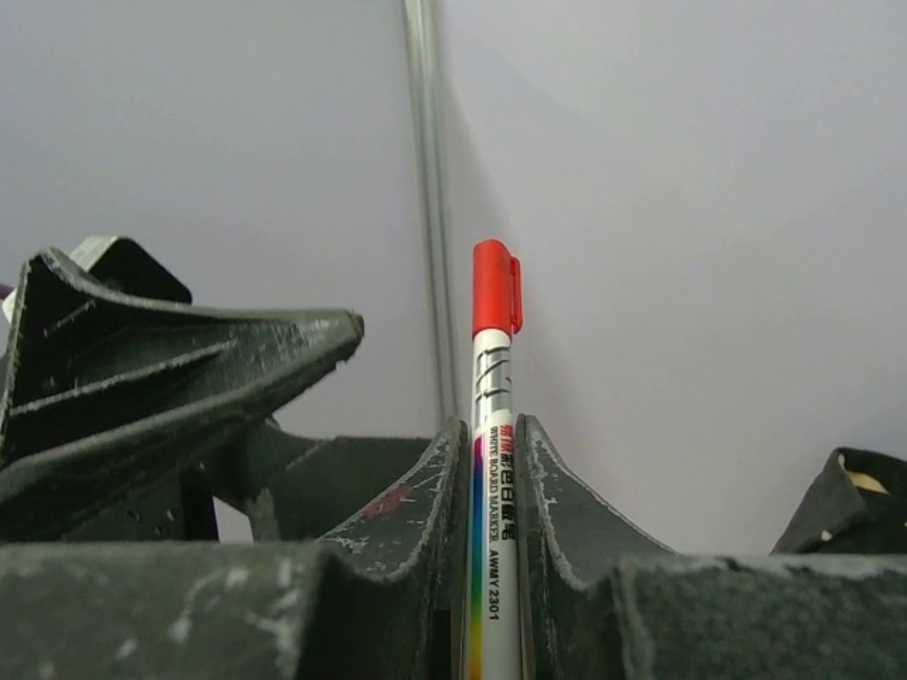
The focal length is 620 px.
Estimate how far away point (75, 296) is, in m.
0.169
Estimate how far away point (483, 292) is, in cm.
17.6
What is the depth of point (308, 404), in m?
0.791
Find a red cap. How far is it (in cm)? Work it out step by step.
Location: (498, 268)
Edges: (474, 288), (520, 288)
Apparent size = 520 - 474 = 46 px
Physical size ≈ 1.4 cm
Distance from the camera = focal length × physical size / apparent size = 620 × 1.4 / 46 = 18.9 cm
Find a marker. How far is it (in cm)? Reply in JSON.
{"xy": [493, 595], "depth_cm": 11.9}
